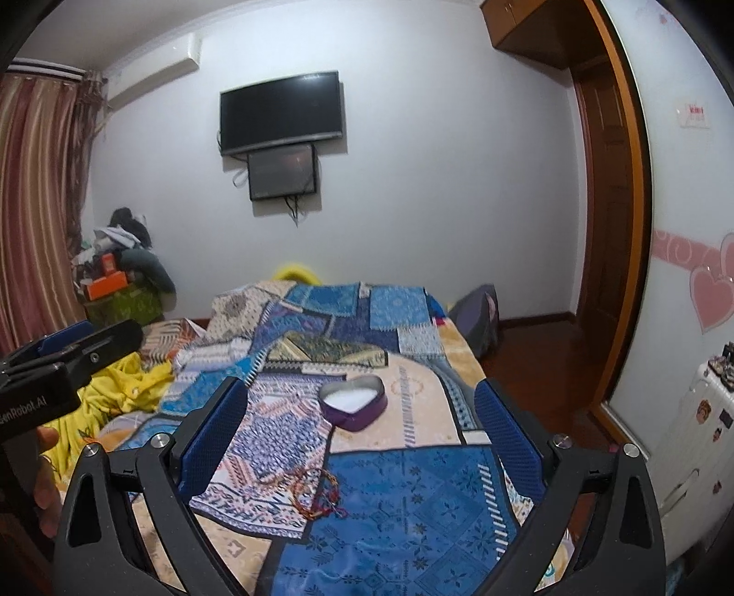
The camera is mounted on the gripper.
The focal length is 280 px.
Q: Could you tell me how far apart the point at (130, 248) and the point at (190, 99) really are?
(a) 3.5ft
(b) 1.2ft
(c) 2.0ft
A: a
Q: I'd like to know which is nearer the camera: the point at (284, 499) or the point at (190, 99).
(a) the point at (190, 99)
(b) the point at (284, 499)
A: b
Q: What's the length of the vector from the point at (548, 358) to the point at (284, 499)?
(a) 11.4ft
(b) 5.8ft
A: b
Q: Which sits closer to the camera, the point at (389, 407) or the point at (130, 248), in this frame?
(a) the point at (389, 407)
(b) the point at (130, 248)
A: a
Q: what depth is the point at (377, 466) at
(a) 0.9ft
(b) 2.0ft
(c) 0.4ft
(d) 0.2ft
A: a
